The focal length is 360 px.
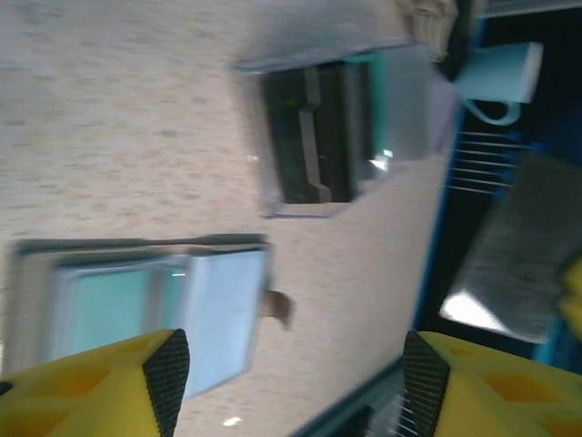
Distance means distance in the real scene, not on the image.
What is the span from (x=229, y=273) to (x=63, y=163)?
0.376 feet

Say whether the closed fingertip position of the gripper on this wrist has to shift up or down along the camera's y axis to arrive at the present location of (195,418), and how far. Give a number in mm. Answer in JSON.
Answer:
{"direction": "down", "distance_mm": 105}

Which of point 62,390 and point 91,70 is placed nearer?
point 62,390

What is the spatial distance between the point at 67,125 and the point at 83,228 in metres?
0.05

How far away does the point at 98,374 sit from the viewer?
6.9 cm

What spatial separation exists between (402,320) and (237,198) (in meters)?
0.48

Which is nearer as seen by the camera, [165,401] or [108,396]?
[108,396]

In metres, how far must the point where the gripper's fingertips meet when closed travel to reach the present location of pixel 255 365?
0.22

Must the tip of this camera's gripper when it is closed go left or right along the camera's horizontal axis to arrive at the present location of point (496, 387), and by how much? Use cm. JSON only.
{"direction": "right", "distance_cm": 3.9}

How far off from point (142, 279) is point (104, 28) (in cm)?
11.5

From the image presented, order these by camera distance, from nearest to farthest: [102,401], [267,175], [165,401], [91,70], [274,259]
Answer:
[102,401] < [165,401] < [91,70] < [267,175] < [274,259]

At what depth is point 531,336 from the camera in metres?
0.18

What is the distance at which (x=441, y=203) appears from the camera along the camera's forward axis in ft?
2.21

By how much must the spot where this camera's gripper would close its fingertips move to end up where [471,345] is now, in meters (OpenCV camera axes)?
(0.039, -0.006, -0.015)

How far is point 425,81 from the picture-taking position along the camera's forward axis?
10.29 inches

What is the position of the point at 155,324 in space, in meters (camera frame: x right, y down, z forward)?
(-0.072, 0.056, 0.187)

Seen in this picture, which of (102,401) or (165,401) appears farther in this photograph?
(165,401)

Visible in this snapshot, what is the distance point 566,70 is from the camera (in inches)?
24.35

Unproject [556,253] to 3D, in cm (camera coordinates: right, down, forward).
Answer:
(12.6, 1.7, 16.6)

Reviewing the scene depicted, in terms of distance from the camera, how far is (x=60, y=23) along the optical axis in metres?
0.14

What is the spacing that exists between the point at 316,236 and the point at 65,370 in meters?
0.27

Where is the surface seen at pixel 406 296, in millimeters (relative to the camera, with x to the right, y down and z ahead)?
(199, 134, 606)

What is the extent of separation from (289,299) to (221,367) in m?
0.07

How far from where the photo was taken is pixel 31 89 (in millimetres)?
135

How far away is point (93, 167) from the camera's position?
0.523 feet

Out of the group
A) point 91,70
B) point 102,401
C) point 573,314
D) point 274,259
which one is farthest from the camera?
point 274,259

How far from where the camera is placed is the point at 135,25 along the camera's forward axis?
0.531 feet
